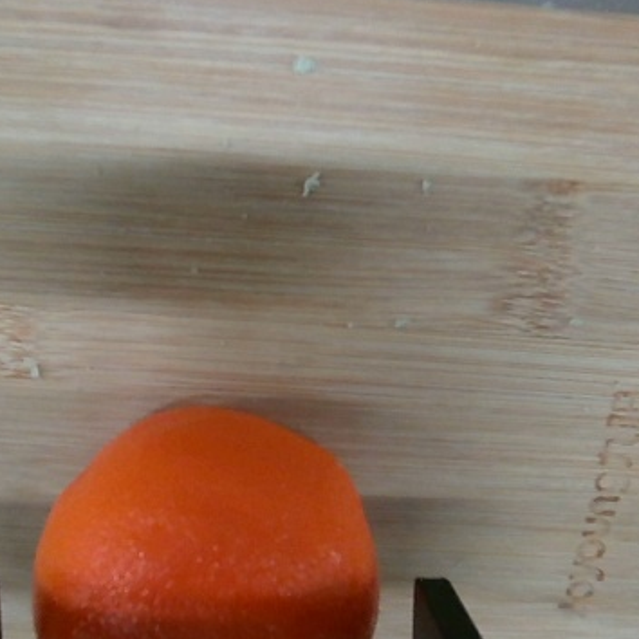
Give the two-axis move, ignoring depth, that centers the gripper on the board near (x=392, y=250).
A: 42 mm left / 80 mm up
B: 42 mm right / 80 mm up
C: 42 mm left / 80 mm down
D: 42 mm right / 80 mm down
B

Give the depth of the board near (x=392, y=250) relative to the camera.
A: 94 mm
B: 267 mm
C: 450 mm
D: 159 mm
D

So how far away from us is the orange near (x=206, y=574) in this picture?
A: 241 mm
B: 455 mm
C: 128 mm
C

